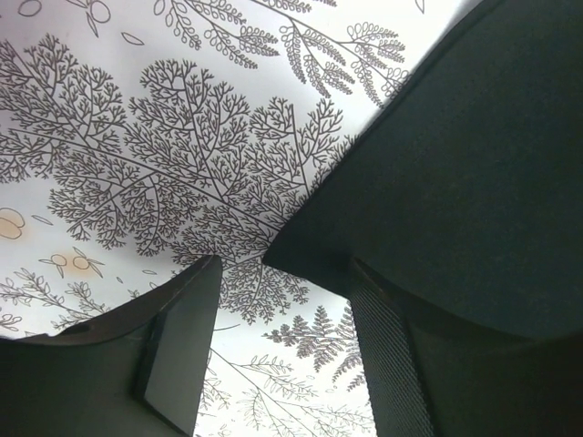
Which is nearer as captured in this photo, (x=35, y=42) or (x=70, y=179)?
(x=35, y=42)

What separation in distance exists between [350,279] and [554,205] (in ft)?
0.274

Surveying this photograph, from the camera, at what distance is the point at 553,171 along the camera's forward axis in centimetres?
12.9

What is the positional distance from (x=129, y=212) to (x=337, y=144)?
0.273 feet

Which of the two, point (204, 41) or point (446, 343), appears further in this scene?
point (204, 41)

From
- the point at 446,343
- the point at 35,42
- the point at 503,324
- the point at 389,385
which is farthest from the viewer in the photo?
the point at 503,324

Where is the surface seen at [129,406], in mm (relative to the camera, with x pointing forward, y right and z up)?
(67, -29, -35)

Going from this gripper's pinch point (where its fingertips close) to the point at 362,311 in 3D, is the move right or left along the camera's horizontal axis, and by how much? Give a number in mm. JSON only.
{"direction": "right", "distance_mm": 27}

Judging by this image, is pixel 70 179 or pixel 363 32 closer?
pixel 363 32

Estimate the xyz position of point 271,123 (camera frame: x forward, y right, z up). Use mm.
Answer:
(122, -5, 34)

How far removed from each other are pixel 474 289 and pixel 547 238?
0.035 meters

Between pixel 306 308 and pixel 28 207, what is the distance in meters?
0.122

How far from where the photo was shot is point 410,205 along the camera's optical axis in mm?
136

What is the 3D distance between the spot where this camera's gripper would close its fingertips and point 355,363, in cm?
7.8

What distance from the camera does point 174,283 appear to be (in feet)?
0.358

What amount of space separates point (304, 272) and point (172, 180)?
0.217ft

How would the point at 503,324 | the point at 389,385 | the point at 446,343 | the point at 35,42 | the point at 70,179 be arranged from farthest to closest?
the point at 503,324 → the point at 70,179 → the point at 35,42 → the point at 389,385 → the point at 446,343

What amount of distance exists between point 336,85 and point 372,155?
0.090ft

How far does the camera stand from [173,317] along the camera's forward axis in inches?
3.52

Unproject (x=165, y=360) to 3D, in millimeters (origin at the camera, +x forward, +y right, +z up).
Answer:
(85, -28, -33)

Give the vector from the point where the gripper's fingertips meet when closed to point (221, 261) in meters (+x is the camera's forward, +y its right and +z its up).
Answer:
(0.002, -0.025, 0.001)

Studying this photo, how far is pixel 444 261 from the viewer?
0.148 meters

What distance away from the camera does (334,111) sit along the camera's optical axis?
4.73 inches

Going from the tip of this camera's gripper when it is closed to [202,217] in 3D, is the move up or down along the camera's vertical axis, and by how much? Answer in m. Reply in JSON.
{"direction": "up", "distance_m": 0.020}

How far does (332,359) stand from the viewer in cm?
18.5

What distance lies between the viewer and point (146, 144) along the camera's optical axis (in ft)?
0.409

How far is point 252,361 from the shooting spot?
18.5cm
